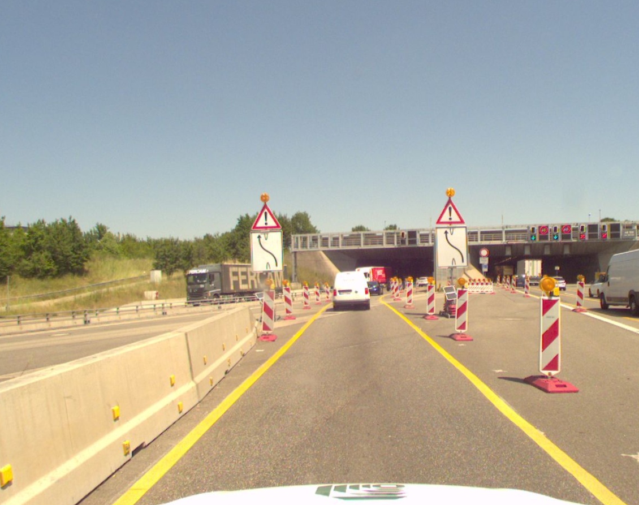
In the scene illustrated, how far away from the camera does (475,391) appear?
7.30 meters

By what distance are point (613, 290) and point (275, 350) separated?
17145 millimetres

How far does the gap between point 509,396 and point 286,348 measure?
20.4 feet

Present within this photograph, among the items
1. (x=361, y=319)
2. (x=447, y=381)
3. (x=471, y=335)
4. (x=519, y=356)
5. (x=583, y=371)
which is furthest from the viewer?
(x=361, y=319)

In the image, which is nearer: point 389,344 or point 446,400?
point 446,400

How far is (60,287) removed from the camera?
70135 millimetres

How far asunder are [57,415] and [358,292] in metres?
21.1

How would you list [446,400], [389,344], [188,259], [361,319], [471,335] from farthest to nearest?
[188,259]
[361,319]
[471,335]
[389,344]
[446,400]

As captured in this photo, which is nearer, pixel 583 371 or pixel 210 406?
pixel 210 406

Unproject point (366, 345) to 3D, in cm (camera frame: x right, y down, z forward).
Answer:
(112, 214, 1254)

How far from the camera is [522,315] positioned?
20872 mm

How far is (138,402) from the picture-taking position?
5.25 m

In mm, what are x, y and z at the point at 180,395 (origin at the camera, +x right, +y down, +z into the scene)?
(-1556, 1612, 6280)

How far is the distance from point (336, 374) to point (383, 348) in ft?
11.2

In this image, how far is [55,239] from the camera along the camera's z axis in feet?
233

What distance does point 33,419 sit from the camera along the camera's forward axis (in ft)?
11.8

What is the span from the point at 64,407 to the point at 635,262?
21.1m

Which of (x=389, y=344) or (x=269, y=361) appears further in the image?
(x=389, y=344)

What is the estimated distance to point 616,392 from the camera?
699 centimetres

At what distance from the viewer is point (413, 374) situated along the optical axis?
8732 mm

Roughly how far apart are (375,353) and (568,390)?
4709mm

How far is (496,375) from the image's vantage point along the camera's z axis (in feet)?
27.8

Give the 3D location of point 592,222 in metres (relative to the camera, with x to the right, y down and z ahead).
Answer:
(39.17, -4.21, 76.07)
